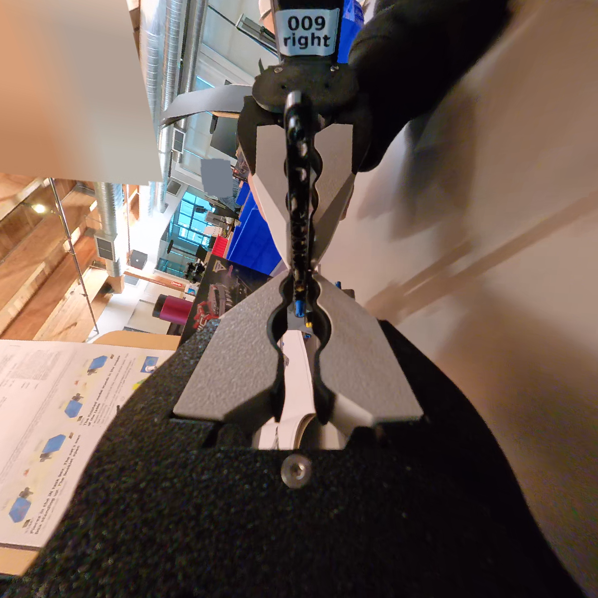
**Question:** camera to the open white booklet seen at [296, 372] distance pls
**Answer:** 28.0 cm, roughly.

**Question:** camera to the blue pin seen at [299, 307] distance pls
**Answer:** 13.6 cm, roughly.

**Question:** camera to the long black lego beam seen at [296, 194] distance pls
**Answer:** 9.0 cm, roughly.

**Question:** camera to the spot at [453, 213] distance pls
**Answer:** 17.4 cm, roughly.

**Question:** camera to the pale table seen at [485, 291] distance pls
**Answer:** 13.8 cm, roughly.

